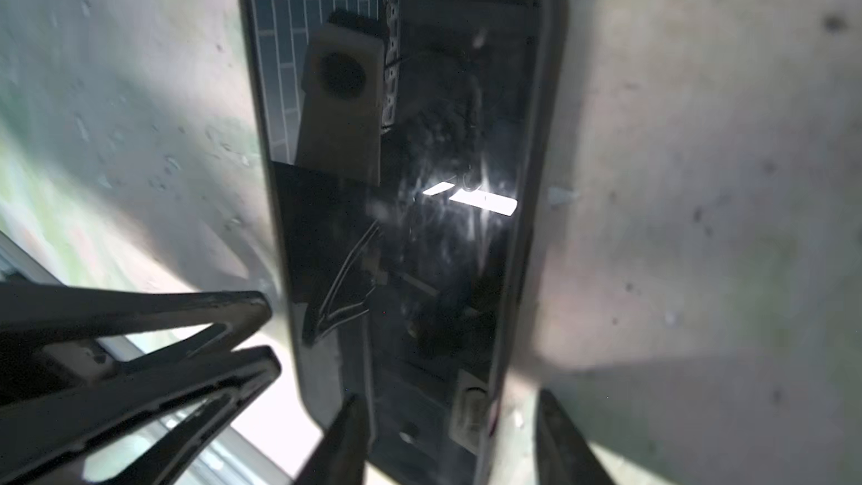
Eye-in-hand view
Prompt: how far is the phone in front of gripper along the direction its pointing
In meters, please. A rough figure will do. Tell me briefly.
Response: The phone is 0.02 m ahead.

Prompt: To get the phone straight ahead of the gripper, up or down in its camera view? Tell me briefly.
Response: Direction: up.

